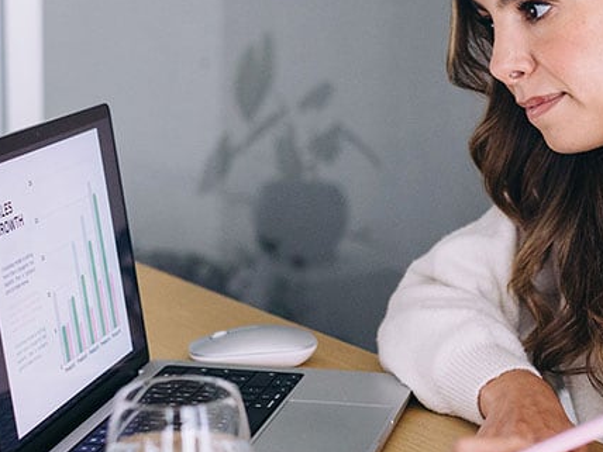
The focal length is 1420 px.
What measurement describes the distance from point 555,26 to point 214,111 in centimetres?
144

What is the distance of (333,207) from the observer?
9.70 ft

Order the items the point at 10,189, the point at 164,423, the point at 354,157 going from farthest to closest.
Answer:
the point at 354,157, the point at 10,189, the point at 164,423

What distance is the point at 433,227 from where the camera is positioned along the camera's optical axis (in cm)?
310

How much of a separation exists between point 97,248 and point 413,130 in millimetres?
1729

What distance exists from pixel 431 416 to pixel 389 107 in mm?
1682

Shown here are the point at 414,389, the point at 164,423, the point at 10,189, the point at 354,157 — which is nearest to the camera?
the point at 164,423

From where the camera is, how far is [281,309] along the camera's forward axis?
2.90m

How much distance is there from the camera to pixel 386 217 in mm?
3030

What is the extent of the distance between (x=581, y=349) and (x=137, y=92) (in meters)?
1.38

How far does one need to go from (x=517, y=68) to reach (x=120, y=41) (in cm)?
131

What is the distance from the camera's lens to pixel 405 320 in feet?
4.83

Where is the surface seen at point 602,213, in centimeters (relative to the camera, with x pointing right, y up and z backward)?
(32, 1, -149)

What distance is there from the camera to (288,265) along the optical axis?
2.90m

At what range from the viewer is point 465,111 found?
3.09 metres

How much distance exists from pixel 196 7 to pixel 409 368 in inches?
55.4

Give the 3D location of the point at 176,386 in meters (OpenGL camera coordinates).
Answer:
(-0.08, -0.11, -0.94)

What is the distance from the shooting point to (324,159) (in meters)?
2.93

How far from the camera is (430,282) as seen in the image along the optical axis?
5.17ft

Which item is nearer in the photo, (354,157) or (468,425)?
(468,425)

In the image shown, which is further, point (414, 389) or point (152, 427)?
point (414, 389)

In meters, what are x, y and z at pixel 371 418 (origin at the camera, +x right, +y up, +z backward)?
(0.07, -0.18, -1.32)
